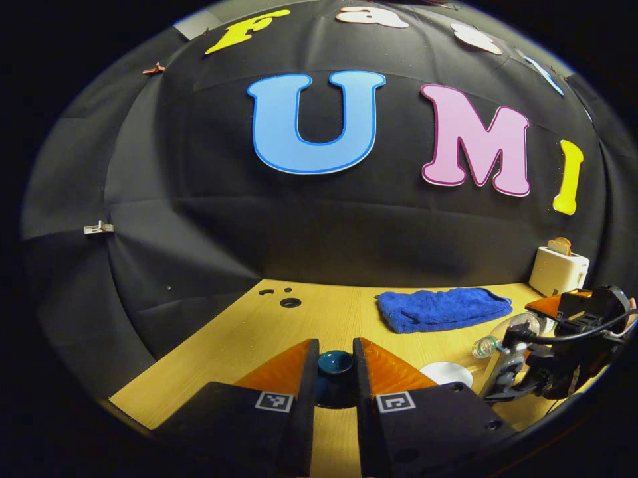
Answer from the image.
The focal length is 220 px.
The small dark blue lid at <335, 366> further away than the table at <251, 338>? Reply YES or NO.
NO

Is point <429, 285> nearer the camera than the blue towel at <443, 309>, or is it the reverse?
The blue towel at <443, 309>.

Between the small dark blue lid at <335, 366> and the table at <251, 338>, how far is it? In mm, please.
Roughly 287 mm in a straight line.

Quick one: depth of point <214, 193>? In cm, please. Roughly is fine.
It's roughly 50 cm from the lens.

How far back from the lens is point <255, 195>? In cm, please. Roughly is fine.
Roughly 49 cm.

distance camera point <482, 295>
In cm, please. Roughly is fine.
It's 40 cm away.

